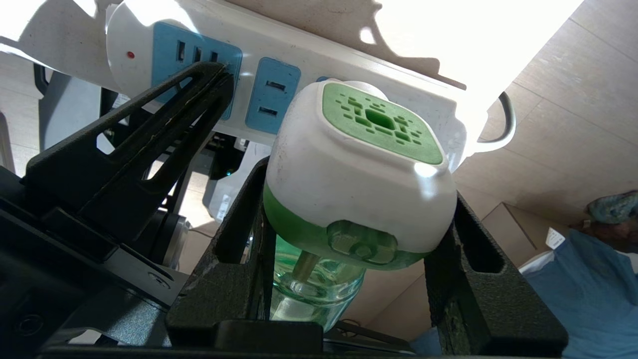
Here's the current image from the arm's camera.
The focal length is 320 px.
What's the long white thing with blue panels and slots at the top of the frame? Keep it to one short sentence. It's a power strip.
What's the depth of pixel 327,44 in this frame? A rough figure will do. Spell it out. Fifteen centimetres
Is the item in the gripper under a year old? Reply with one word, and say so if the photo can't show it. Unknown
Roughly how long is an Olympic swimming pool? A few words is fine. 50 metres long
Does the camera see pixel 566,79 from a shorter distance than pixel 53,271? No
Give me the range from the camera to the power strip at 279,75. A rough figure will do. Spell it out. Fifteen centimetres
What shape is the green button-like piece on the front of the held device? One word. Rectangular
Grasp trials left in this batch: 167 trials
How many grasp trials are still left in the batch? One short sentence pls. There are 167 trials left in the batch.
